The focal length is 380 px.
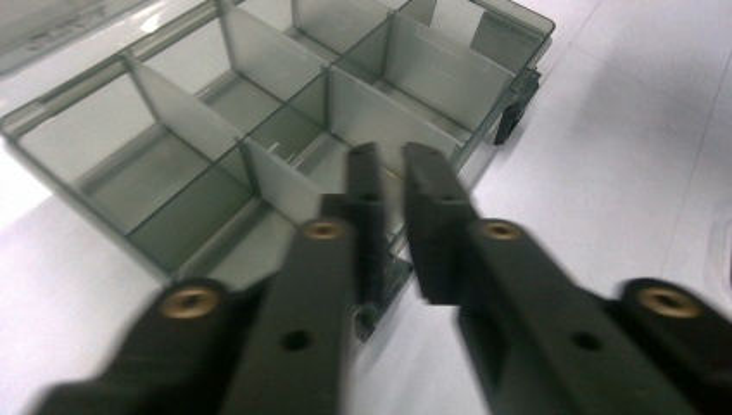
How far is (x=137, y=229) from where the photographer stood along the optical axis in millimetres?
109

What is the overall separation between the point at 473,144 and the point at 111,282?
14.8 centimetres

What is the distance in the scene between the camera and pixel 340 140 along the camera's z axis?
182 mm

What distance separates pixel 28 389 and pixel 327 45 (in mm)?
198

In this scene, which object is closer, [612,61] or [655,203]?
[655,203]

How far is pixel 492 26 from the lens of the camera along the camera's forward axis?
0.195 metres

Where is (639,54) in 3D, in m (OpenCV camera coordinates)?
(0.181, -0.100, 0.244)

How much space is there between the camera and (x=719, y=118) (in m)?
0.222

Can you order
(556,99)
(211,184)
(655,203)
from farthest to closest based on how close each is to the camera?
(556,99), (655,203), (211,184)

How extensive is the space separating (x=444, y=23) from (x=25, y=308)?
0.231 meters

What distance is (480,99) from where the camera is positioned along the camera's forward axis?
0.175 meters

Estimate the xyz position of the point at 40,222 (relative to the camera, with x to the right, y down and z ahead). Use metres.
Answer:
(-0.132, 0.006, 0.151)

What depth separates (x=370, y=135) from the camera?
16.7cm

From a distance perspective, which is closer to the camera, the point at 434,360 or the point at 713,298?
the point at 434,360

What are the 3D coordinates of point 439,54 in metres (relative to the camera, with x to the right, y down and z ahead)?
(0.035, -0.070, 0.172)

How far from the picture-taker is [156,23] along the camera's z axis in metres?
0.212

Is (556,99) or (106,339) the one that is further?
(556,99)

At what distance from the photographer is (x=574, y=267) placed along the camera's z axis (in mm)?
164

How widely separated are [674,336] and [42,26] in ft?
0.942

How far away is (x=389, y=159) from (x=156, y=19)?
0.162 meters

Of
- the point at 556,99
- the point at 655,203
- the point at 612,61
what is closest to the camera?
the point at 655,203

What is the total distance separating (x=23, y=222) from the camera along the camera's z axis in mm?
150

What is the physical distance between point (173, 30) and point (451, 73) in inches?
4.84
